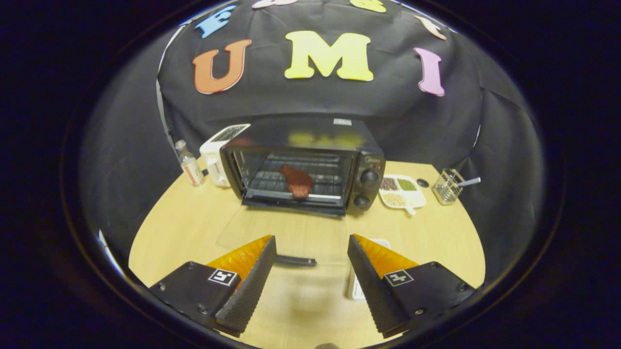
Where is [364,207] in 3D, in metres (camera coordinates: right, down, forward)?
(0.113, 0.080, 0.343)

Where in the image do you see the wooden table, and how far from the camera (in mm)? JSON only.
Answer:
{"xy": [193, 228], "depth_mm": 309}

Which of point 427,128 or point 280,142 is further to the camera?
point 427,128

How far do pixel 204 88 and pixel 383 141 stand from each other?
903 millimetres

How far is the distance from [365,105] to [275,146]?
0.49 meters

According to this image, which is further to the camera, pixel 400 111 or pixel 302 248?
pixel 400 111

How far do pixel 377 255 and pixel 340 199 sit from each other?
0.28 metres

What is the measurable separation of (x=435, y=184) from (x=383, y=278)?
0.55 meters

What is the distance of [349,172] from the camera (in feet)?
1.02

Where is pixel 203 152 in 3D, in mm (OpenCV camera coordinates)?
(-329, -82, 369)

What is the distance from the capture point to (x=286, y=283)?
0.732ft

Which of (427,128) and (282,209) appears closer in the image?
(282,209)

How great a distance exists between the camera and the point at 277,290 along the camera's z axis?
0.21 metres

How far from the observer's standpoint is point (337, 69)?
0.48m

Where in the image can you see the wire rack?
(327, 178)

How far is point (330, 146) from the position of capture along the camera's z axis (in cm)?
27.8

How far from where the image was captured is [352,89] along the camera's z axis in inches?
20.78

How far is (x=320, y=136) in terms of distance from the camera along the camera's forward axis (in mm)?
320

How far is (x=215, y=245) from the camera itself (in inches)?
10.90
